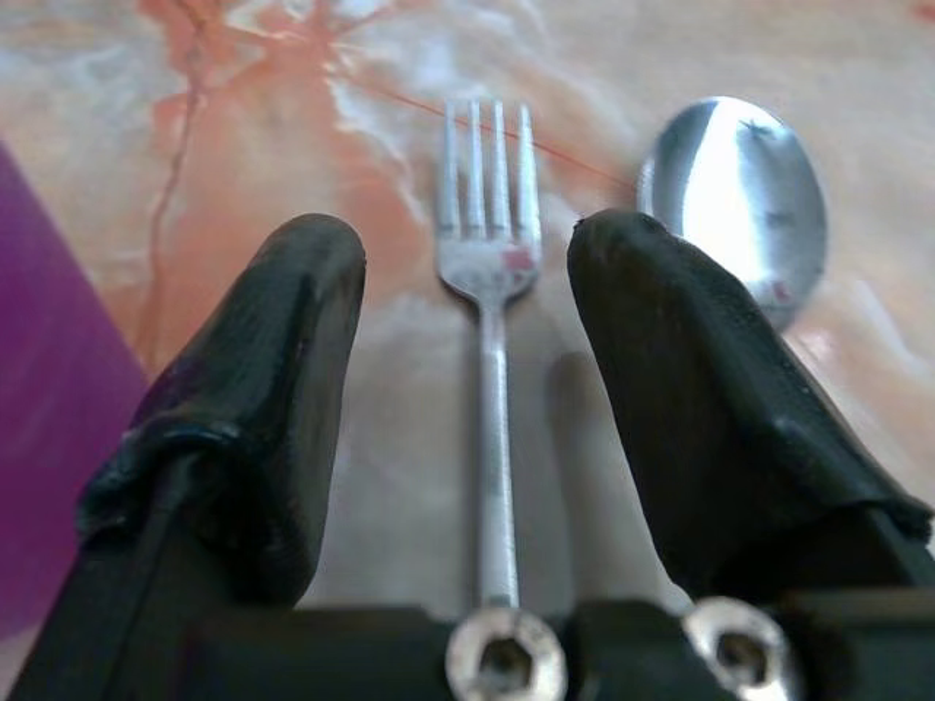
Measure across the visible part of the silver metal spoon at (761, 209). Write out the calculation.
Real size ≈ 4.3 cm
Endpoints: (667, 127), (824, 264)
Apparent size = sqrt((824 - 667)^2 + (264 - 127)^2) = 208 px
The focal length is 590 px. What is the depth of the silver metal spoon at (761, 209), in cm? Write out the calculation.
Depth = focal length * real size / apparent size = 590 * 4.3 / 208 = 12.2 cm
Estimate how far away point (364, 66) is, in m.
0.182
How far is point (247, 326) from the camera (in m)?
0.062
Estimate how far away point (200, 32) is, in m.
0.197
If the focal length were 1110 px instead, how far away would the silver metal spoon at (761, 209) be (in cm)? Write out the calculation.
Depth = focal length * real size / apparent size = 1110 * 4.3 / 208 = 22.9 cm
